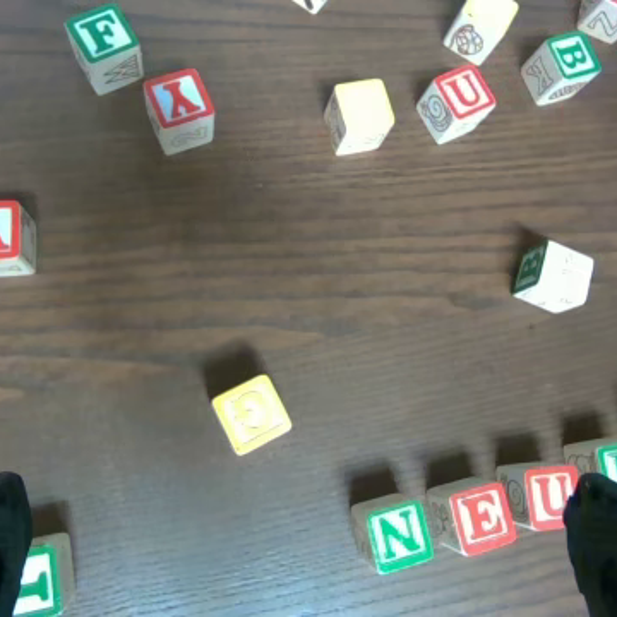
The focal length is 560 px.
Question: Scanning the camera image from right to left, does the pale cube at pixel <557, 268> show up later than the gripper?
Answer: no

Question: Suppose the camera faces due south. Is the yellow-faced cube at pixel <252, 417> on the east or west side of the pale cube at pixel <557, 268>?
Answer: east

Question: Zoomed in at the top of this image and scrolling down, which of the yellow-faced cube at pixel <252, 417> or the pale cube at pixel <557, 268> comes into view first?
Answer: the pale cube

